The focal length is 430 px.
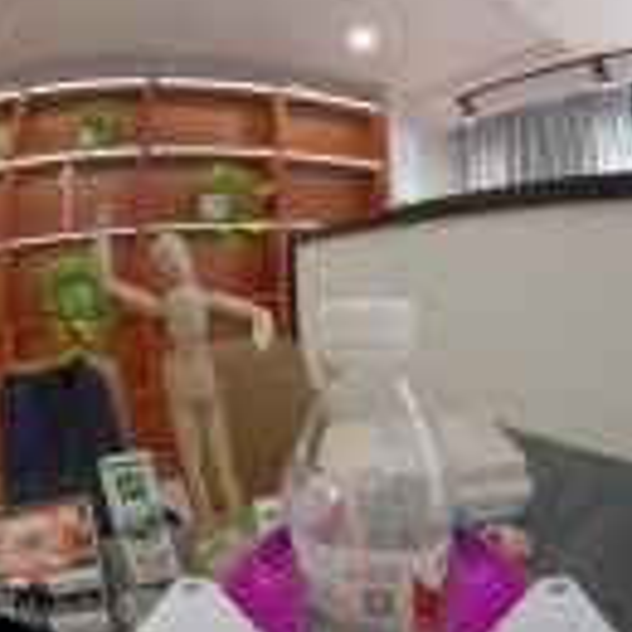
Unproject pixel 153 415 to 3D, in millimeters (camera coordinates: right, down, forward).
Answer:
(-910, 526, 2181)

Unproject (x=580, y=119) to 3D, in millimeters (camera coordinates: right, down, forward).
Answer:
(1640, -1323, 2126)

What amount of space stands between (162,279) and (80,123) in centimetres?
103.3

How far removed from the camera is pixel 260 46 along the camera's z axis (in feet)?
6.674

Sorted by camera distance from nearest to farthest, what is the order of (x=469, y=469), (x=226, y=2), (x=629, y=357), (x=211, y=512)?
(x=211, y=512), (x=469, y=469), (x=629, y=357), (x=226, y=2)

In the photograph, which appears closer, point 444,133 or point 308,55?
point 308,55

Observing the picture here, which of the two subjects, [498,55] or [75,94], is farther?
[498,55]

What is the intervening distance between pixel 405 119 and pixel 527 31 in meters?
1.099

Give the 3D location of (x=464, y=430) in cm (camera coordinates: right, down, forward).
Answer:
(18.6, 14.4, 50.3)

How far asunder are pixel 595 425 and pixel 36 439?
1098mm

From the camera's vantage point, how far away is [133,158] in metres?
2.079

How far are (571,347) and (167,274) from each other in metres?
0.571

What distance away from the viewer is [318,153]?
101.11 inches

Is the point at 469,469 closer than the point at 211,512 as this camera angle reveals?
No

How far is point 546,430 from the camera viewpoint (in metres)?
0.615

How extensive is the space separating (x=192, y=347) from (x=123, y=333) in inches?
78.09

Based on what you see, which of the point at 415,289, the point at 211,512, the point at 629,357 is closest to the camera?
the point at 211,512

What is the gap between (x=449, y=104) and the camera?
2694 millimetres

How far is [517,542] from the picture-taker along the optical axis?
1.156ft

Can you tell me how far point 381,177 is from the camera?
8.763ft

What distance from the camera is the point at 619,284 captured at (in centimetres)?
49.1

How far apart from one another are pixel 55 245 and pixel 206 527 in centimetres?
215.3

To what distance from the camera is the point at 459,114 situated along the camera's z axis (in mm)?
2709
